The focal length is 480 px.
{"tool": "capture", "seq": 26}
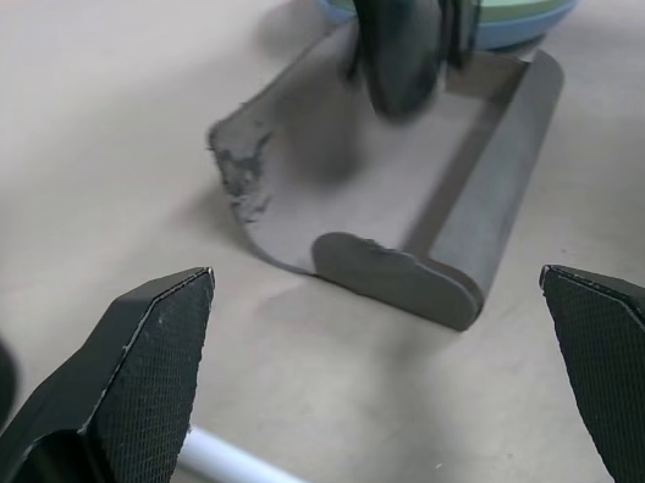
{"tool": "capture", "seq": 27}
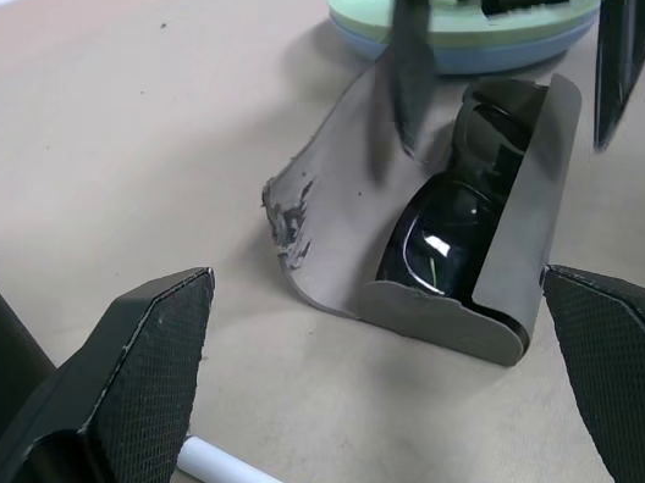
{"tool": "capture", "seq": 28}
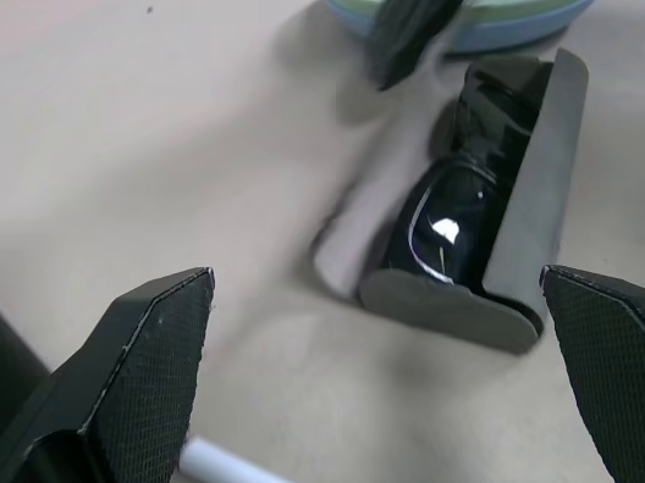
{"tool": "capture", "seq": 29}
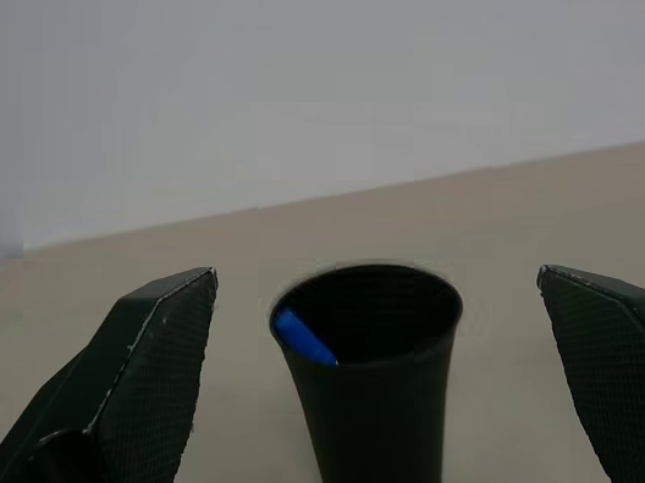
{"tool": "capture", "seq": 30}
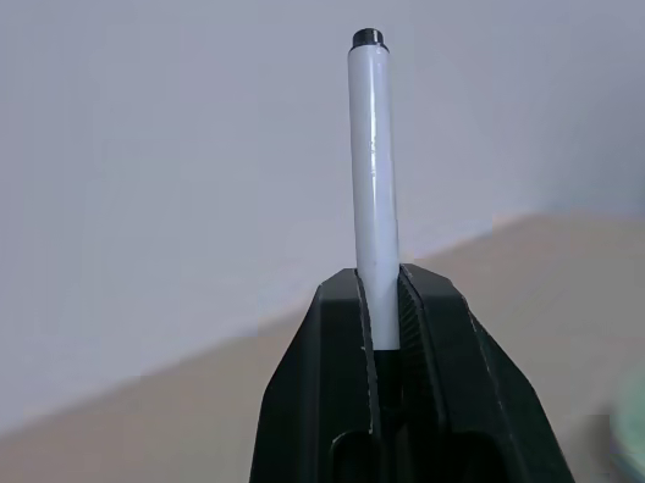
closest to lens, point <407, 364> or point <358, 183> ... point <407, 364>
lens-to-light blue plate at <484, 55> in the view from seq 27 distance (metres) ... 0.265
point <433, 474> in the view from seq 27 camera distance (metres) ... 0.133
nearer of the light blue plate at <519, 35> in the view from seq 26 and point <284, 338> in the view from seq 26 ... point <284, 338> in the view from seq 26
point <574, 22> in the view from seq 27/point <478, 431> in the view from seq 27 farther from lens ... point <574, 22> in the view from seq 27
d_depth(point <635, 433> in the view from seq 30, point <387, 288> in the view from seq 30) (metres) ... 0.203
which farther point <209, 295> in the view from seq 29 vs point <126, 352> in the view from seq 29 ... point <209, 295> in the view from seq 29
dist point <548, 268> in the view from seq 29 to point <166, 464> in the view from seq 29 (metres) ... 0.081
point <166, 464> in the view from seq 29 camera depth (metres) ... 0.076
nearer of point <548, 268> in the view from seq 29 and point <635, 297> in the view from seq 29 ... point <635, 297> in the view from seq 29
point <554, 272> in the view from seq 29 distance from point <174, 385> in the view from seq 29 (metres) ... 0.076
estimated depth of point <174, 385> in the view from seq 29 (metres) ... 0.079
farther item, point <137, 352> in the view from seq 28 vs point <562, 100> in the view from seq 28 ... point <562, 100> in the view from seq 28
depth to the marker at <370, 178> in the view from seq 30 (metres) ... 0.095
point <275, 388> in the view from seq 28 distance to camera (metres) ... 0.152
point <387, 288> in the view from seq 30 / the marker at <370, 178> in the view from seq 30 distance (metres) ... 0.022
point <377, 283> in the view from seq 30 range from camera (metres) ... 0.088
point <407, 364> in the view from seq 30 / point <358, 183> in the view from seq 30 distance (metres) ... 0.038
